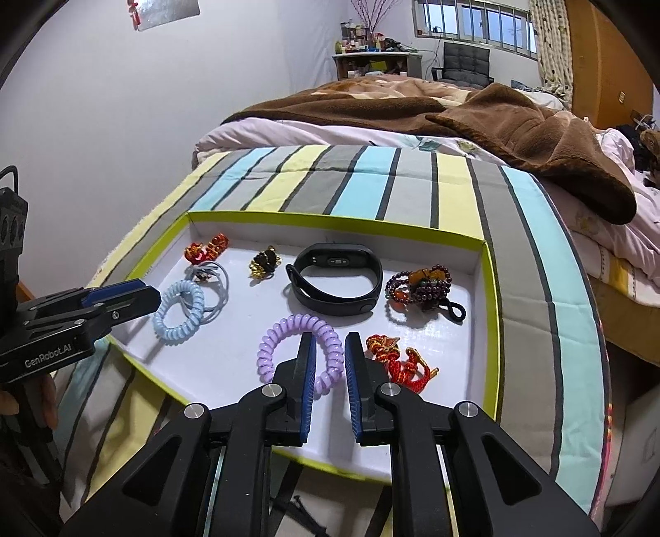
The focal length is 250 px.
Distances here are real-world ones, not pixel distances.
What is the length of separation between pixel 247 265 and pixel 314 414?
0.438 ft

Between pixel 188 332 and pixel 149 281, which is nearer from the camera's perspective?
pixel 188 332

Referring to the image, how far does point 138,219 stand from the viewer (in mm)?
1010

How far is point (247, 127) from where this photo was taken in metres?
0.575

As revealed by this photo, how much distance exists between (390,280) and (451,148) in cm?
38.5

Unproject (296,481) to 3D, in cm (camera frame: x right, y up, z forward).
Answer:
(-1.7, -10.9, 10.3)

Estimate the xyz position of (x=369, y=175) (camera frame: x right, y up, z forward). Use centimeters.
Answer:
(4.9, 12.1, 28.3)

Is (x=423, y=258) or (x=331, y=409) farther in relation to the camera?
(x=423, y=258)

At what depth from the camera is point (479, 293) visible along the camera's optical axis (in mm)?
147

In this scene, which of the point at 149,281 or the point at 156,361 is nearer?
the point at 156,361

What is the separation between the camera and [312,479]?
0.103m

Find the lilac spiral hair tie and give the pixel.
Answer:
(297,323)

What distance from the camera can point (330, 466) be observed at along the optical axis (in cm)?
8.3

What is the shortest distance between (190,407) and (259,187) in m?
0.290

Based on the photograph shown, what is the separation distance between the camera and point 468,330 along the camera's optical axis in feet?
0.473

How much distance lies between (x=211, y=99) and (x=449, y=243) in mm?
1536

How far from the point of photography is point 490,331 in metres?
0.116

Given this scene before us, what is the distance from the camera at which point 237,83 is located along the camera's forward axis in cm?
114.4
